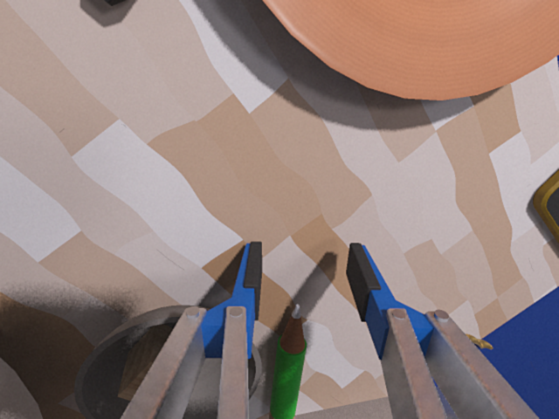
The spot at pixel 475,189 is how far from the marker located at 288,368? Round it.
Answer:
Roughly 15 centimeters.
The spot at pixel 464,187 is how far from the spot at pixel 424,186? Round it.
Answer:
Roughly 3 centimeters.
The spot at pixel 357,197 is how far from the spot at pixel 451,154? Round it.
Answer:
Roughly 6 centimeters.
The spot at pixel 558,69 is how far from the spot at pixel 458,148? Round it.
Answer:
Roughly 6 centimeters.
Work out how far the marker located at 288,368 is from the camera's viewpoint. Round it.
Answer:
18 centimeters.
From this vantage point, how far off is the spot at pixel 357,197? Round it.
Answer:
About 16 centimeters from the camera.
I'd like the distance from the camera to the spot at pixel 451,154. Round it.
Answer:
Looks like 16 centimeters.
